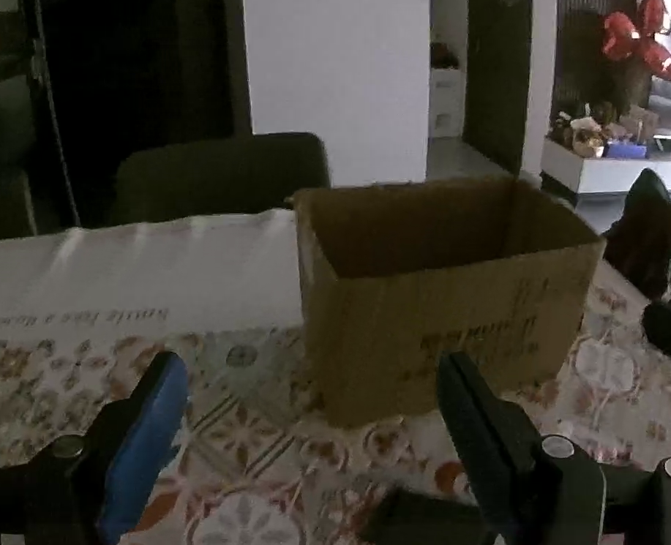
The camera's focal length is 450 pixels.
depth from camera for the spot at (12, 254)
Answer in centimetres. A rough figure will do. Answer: Around 61 centimetres.
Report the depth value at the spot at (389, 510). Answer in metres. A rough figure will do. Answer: Around 0.28 metres.
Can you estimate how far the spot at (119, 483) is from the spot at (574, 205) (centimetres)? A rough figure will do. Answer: Around 257 centimetres.
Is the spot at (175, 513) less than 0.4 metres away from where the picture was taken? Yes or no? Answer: Yes.
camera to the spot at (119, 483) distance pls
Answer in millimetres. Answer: Around 73 millimetres.
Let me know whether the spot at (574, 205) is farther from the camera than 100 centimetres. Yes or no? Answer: Yes.
